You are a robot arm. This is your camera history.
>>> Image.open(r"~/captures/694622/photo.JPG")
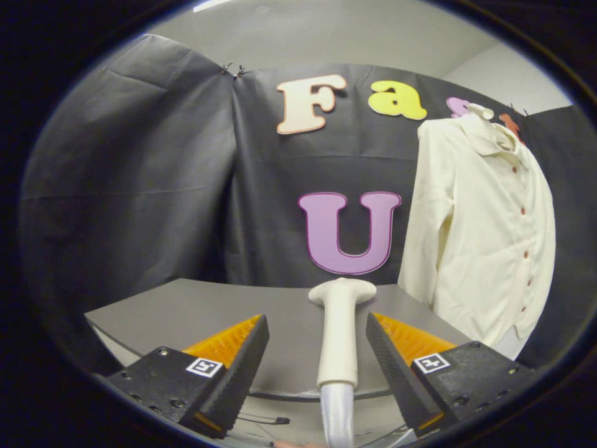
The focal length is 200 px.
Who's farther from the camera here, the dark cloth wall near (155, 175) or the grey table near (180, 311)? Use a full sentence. Of the dark cloth wall near (155, 175) and the grey table near (180, 311), the more remote from the camera is the dark cloth wall.
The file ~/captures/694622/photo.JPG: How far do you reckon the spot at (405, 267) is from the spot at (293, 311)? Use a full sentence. A straight line from the spot at (405, 267) to the spot at (293, 311) would be 22 cm long.
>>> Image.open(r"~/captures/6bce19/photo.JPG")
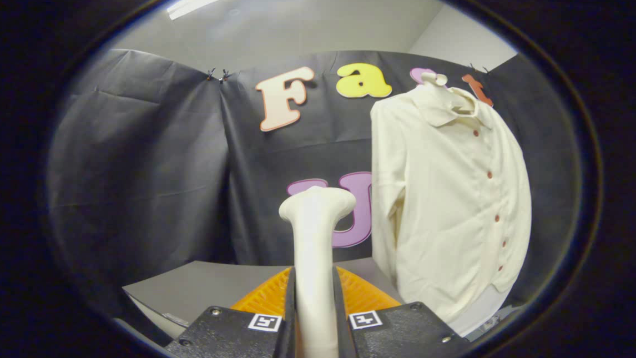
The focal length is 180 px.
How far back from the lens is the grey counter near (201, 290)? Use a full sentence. The estimated depth of the grey counter near (201, 290) from the camera is 23 cm.
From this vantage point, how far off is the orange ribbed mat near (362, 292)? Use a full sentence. The camera sees the orange ribbed mat near (362, 292) at a depth of 9 cm.
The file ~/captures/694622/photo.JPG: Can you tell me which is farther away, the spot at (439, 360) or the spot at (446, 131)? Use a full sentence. Checking the spot at (439, 360) against the spot at (446, 131), the farther from the camera turns out to be the spot at (446, 131).
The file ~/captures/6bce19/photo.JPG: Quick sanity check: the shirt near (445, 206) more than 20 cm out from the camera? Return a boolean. true
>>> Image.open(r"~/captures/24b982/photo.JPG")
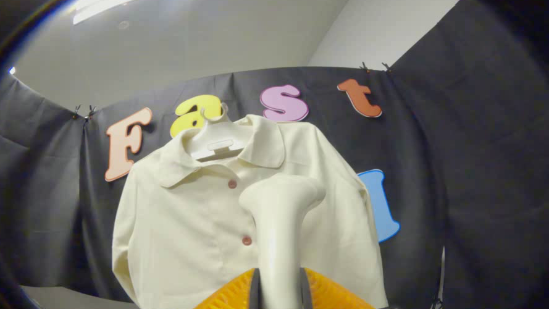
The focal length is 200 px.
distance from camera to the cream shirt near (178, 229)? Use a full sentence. The z-distance from the camera to the cream shirt near (178, 229) is 26 cm.
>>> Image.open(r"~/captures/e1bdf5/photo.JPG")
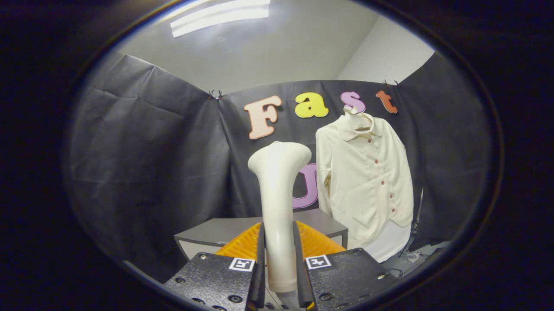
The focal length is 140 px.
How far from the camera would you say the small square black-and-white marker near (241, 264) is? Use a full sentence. The camera sees the small square black-and-white marker near (241, 264) at a depth of 6 cm.
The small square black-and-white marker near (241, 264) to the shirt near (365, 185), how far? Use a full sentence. The small square black-and-white marker near (241, 264) and the shirt near (365, 185) sit about 52 cm from each other.
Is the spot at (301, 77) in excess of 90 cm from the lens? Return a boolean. true
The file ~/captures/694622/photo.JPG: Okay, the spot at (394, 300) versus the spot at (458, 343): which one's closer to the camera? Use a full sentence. For the spot at (394, 300) versus the spot at (458, 343), closer to the camera is the spot at (458, 343).
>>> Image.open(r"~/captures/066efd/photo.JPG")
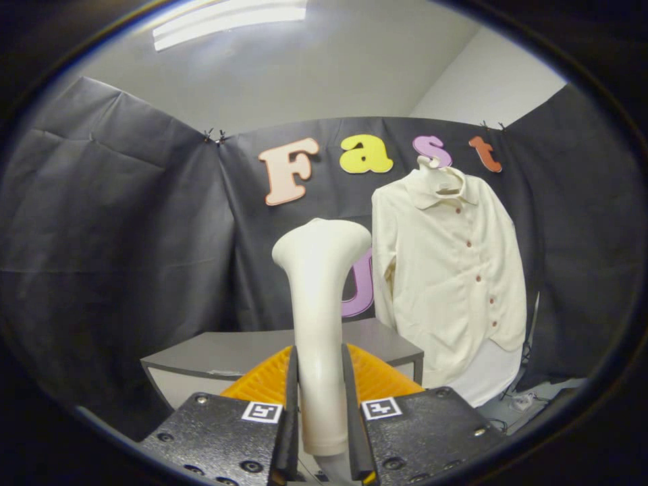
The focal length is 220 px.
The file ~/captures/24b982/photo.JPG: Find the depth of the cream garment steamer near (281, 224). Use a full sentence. The range from the camera to the cream garment steamer near (281, 224) is 14 cm.
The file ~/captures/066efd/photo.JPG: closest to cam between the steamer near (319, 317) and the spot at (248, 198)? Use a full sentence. Of the steamer near (319, 317) and the spot at (248, 198), the camera is closer to the steamer near (319, 317).
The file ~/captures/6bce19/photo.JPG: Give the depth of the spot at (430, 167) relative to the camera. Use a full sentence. Seen from the camera, the spot at (430, 167) lies at a depth of 26 cm.
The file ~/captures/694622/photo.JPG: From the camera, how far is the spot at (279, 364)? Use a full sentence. Judging by eye, the spot at (279, 364) is 15 cm from the camera.
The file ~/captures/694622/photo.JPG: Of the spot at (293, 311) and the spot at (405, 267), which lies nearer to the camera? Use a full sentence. Of the spot at (293, 311) and the spot at (405, 267), nearest the camera position is the spot at (293, 311).
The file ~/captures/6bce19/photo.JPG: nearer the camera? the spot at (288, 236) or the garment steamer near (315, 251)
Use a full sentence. Checking the spot at (288, 236) against the garment steamer near (315, 251), the one with less depth is the garment steamer near (315, 251).
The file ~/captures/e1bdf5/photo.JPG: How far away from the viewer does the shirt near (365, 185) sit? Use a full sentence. The distance from the camera to the shirt near (365, 185) is 45 cm.
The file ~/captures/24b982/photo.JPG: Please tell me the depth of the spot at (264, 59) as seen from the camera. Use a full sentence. The spot at (264, 59) lies at roughly 221 cm from the camera.
